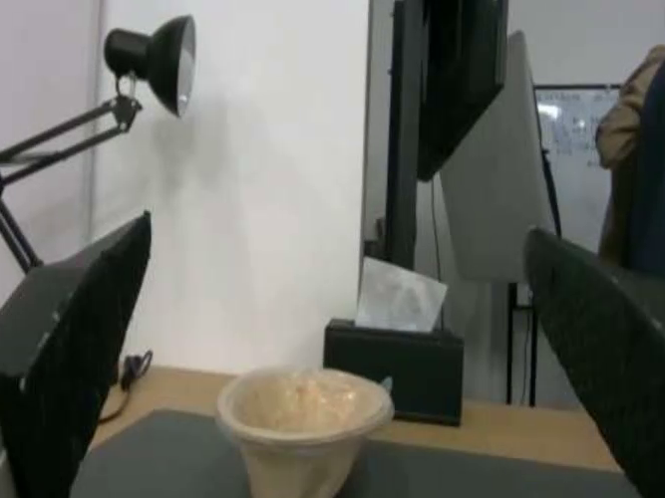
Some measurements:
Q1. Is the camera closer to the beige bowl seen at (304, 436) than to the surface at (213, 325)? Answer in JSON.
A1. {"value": true}

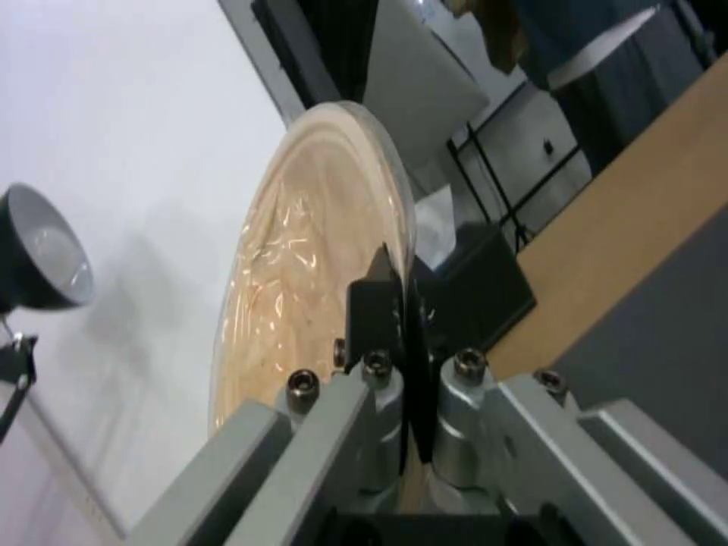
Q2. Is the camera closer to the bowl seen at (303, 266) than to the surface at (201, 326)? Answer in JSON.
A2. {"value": true}

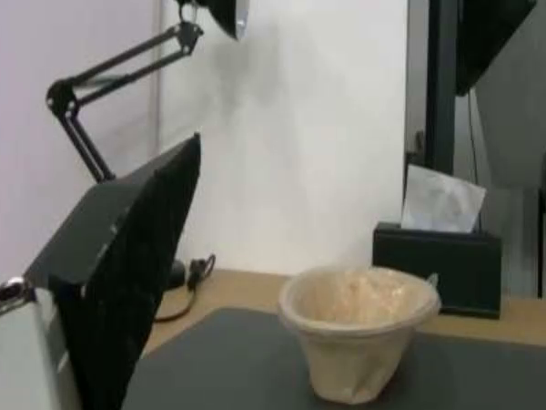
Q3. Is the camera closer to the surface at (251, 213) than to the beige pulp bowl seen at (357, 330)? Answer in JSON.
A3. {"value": false}

